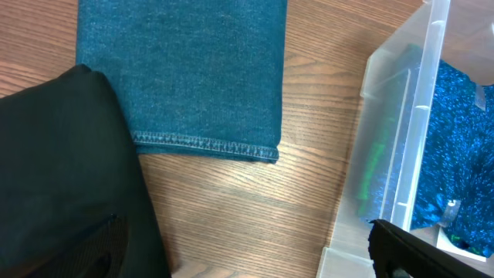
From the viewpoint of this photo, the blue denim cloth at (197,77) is 10.1 in away.
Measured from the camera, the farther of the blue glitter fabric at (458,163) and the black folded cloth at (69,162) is the blue glitter fabric.
